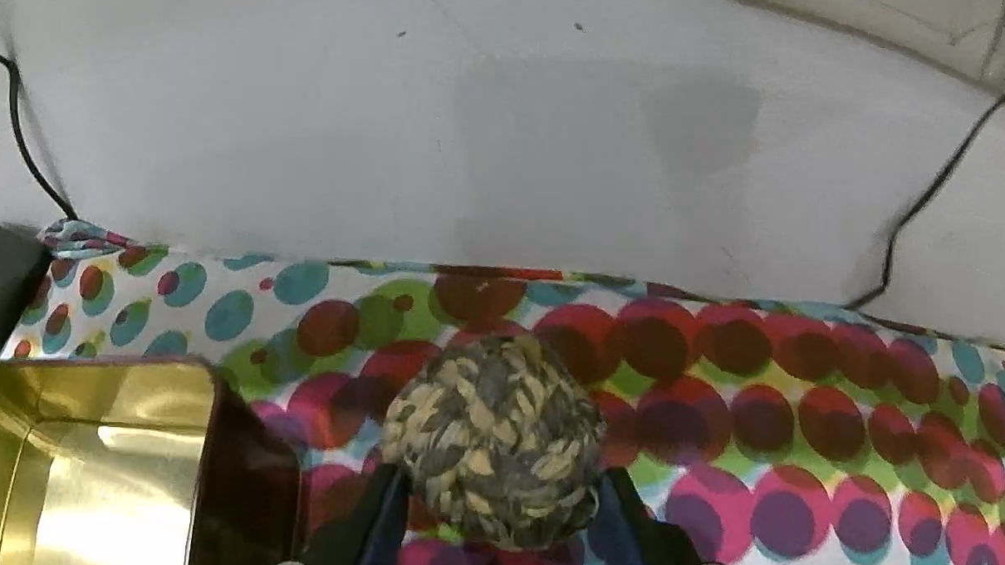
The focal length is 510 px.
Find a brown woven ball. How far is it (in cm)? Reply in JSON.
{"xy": [497, 432], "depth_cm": 9.9}
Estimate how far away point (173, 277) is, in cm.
21.8
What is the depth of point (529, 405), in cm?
10.3
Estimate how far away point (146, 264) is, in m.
0.225
